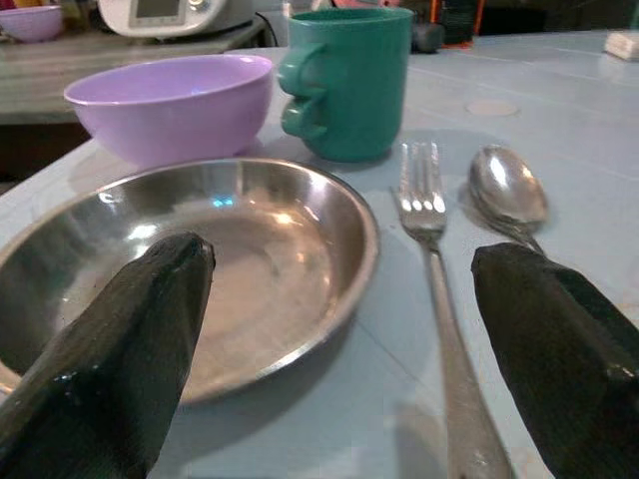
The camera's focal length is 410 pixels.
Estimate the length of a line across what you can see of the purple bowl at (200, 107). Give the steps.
Actual size ≈ 12.0 cm
Opposite edges: (82, 123), (270, 98)
Size in pixels = √((270 − 82)² + (123 − 98)²) = 190 px
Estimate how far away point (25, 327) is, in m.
0.16
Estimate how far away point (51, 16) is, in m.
0.90
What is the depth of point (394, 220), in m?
0.23
